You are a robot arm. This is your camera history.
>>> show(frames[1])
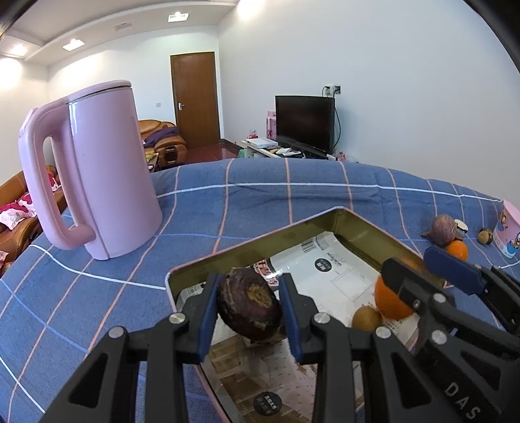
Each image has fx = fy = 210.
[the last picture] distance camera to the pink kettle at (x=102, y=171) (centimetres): 18
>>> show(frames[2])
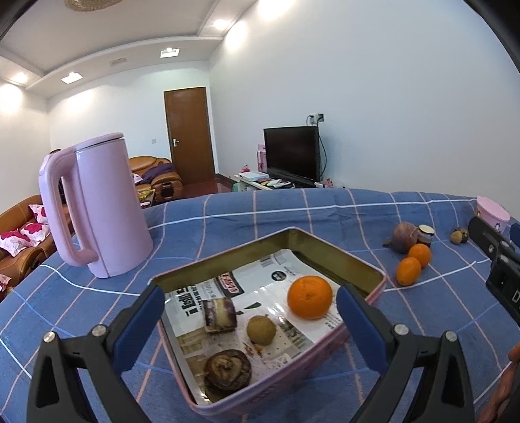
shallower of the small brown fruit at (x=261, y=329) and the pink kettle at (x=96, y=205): small brown fruit
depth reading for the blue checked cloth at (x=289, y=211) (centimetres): 35
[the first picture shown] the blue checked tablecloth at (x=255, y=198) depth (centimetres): 30
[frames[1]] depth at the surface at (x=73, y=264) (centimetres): 20
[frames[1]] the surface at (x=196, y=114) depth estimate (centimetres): 369
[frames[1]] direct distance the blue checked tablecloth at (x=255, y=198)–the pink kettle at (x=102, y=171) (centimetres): 21
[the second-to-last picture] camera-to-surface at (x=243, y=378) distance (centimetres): 11
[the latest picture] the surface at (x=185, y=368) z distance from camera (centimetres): 13
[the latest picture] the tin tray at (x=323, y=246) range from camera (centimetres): 24
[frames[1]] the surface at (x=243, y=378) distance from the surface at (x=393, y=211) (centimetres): 30
